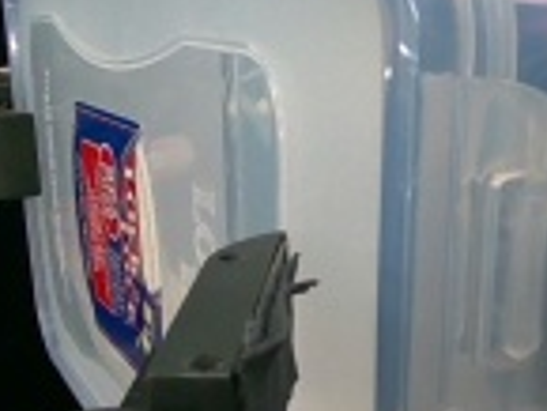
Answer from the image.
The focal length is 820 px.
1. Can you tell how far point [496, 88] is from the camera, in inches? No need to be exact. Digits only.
3
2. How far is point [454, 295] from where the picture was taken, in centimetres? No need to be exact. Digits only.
9
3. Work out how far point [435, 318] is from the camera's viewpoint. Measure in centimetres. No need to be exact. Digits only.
9
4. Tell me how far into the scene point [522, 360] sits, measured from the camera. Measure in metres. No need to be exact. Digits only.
0.09
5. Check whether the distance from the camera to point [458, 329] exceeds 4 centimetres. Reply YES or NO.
YES
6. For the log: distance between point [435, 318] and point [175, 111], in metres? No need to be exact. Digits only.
0.10
